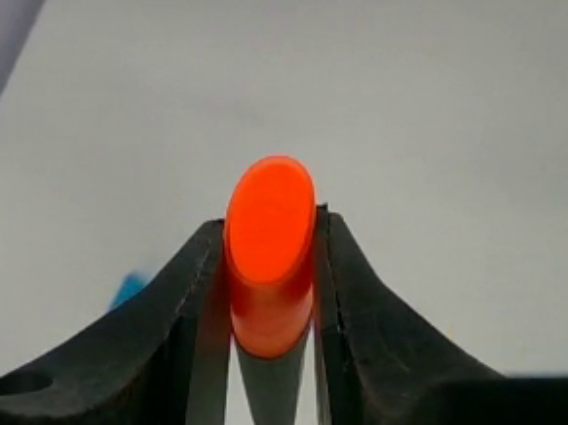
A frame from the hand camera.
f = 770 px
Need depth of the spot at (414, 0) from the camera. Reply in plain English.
From where the picture was taken, the spot at (414, 0) is about 46.5 cm away.
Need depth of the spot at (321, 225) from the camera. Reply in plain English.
From where the picture was taken, the spot at (321, 225) is about 13.8 cm away.
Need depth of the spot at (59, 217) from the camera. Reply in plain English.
From where the picture was taken, the spot at (59, 217) is about 60.7 cm away.
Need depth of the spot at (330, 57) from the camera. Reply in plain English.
From where the picture was taken, the spot at (330, 57) is about 49.1 cm away.
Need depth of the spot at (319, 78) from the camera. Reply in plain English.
From where the picture was taken, the spot at (319, 78) is about 49.2 cm away.
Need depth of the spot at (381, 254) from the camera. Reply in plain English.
From where the picture was taken, the spot at (381, 254) is about 42.9 cm away.
